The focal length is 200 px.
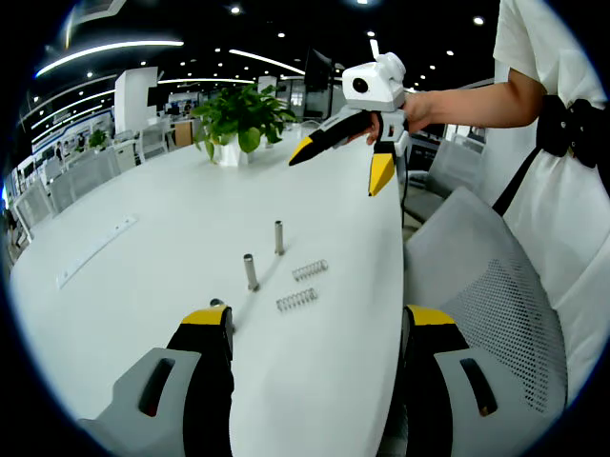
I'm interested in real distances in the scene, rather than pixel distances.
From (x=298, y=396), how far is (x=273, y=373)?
0.120 feet

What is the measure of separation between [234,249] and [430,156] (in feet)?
10.288

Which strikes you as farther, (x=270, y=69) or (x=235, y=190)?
(x=270, y=69)

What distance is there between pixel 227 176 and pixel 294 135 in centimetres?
86.7

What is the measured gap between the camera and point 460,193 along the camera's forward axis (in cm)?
26.8

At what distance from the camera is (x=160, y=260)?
0.880 feet

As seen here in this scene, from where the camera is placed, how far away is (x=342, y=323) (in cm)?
22.5

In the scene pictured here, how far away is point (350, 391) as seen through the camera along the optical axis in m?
0.151

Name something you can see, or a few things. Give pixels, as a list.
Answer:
- grey mesh chair [486, 287]

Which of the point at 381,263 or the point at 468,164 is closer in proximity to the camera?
the point at 381,263

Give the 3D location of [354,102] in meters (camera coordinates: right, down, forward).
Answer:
(0.057, -0.174, 0.248)

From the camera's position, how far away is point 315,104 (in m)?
5.262

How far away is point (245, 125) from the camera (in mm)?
555

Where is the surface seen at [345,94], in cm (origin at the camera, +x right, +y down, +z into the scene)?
(4.5, -18.4, 24.4)

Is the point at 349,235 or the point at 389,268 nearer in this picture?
the point at 389,268

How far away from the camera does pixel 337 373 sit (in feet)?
0.555

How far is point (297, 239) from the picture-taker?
358 millimetres

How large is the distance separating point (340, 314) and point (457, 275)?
17.1 centimetres
